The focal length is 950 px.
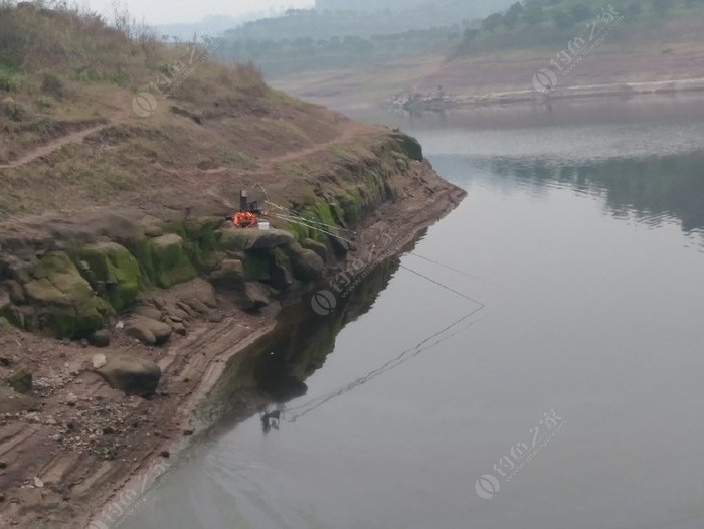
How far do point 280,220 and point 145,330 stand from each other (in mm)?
8272

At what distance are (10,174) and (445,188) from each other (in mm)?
26821

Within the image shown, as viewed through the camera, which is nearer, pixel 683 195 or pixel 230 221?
pixel 230 221

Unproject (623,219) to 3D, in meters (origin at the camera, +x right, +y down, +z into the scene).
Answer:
(11.12, -1.84, 39.16)

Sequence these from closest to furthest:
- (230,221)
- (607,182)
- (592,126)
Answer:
(230,221) < (607,182) < (592,126)

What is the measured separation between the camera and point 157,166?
29281mm

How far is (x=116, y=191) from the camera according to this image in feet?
87.5

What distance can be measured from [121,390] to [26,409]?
2141 millimetres

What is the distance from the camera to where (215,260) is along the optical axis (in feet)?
87.1

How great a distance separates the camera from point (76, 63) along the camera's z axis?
34750 millimetres

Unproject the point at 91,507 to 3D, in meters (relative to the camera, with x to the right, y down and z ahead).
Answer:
(-4.52, 4.21, 16.53)

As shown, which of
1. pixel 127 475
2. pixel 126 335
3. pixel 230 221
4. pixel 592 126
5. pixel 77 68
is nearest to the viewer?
pixel 127 475

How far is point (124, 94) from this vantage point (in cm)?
3397

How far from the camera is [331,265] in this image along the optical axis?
3127 centimetres

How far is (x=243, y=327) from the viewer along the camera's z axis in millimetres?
25125

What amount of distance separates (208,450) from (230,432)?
0.86 m

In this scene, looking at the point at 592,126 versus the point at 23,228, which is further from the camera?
the point at 592,126

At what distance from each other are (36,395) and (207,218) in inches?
392

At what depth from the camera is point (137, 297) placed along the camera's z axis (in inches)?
926

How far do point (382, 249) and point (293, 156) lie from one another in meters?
5.12

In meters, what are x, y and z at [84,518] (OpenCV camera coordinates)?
(-4.53, 4.31, 16.20)

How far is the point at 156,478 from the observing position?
17.7 meters

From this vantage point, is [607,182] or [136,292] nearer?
[136,292]
